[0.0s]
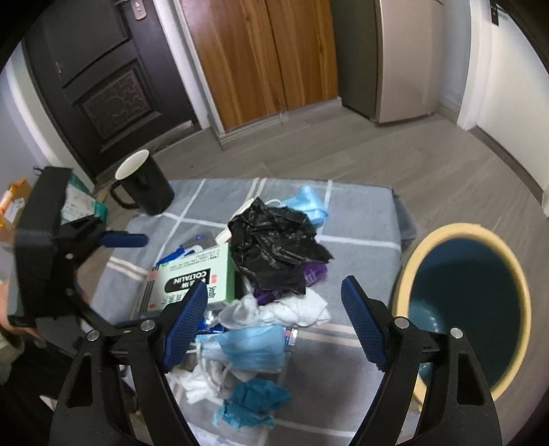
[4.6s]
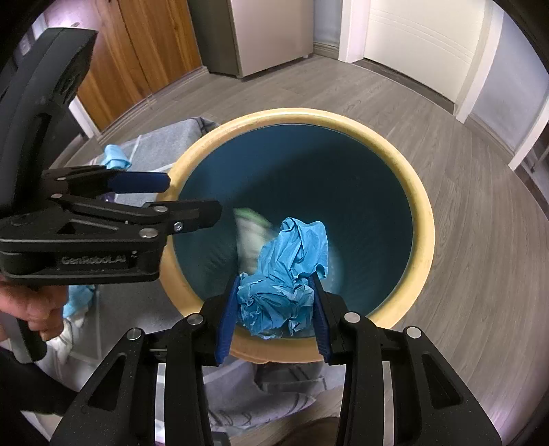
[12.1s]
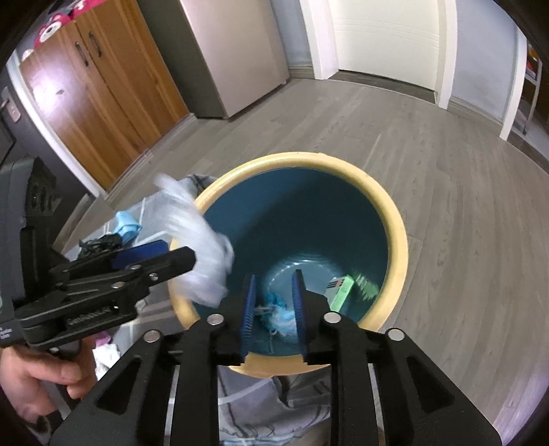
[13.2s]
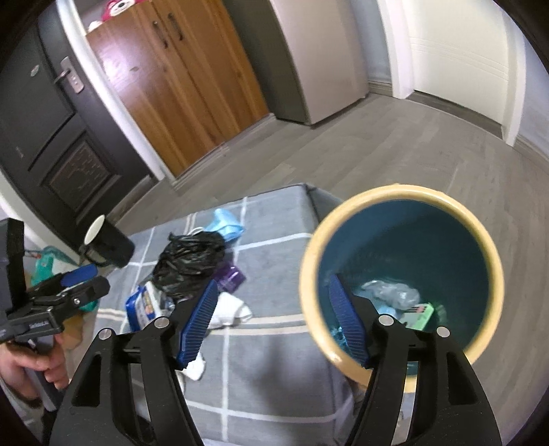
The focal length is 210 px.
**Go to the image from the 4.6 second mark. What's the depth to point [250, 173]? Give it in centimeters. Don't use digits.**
Twenty-eight centimetres.

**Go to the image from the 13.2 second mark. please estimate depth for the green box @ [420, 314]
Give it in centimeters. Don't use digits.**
Thirty centimetres.

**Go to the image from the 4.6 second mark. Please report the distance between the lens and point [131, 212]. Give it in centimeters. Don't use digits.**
Eight centimetres.

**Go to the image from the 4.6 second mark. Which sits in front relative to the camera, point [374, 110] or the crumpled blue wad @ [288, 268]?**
The crumpled blue wad @ [288, 268].

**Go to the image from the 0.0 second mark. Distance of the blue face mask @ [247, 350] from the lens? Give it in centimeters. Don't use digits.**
Seventeen centimetres.

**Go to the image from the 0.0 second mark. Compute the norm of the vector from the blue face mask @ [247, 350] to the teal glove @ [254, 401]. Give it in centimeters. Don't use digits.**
Six centimetres.

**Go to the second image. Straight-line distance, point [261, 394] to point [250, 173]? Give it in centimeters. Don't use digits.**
Thirty centimetres.

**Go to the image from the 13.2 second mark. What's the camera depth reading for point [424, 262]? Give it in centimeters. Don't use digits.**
Thirty-one centimetres.

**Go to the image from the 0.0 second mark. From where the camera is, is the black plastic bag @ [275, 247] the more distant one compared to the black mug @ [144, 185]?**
No.

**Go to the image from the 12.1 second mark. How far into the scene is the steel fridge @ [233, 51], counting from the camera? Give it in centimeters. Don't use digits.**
Seventy-one centimetres.

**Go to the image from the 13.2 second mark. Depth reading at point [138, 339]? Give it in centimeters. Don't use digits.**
Six centimetres.

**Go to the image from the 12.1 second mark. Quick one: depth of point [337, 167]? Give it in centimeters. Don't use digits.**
Twenty-four centimetres.

